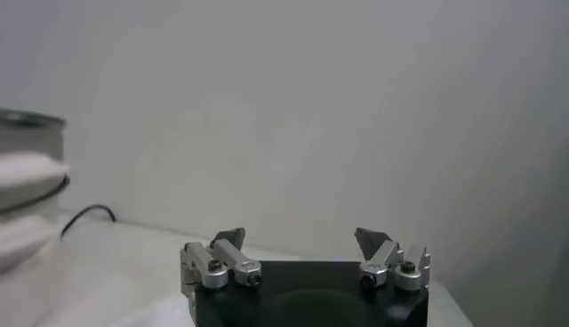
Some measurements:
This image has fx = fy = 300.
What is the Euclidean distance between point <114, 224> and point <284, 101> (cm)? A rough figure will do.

43

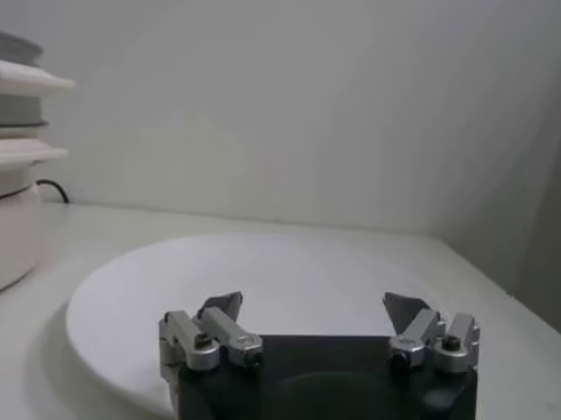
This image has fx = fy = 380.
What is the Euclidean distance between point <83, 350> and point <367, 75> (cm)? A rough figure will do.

56

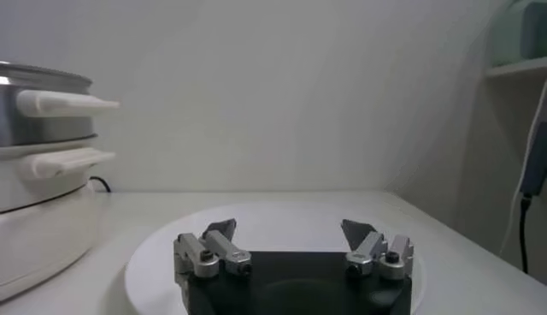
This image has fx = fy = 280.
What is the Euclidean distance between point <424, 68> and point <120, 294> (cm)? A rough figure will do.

71

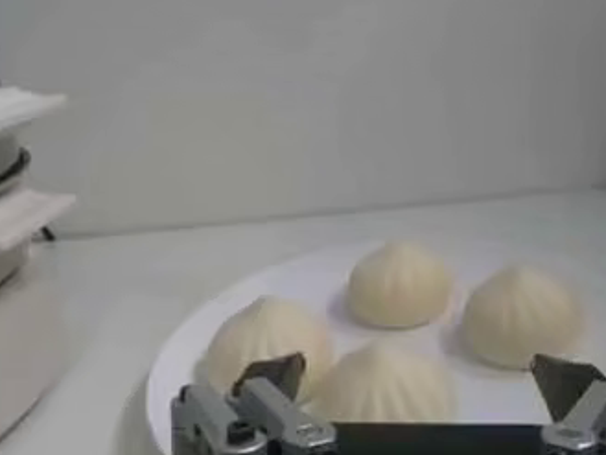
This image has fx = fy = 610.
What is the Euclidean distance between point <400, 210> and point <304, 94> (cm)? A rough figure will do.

17

